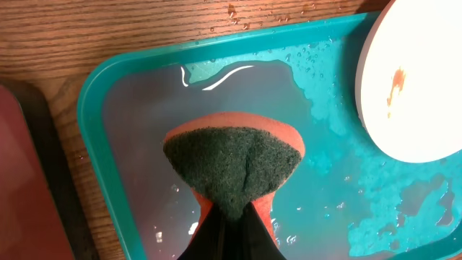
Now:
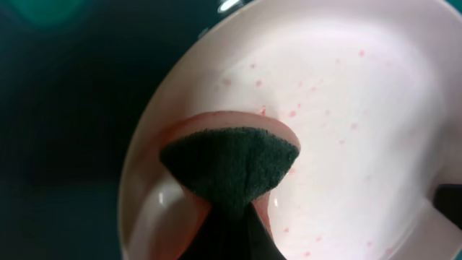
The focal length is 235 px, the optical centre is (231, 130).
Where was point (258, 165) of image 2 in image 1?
moved
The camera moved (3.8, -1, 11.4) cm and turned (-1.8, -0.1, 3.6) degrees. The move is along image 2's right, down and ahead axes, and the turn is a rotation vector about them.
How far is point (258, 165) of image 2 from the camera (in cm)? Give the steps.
In image 1: it moved, so can't triangulate
Depth ≈ 8.5 cm
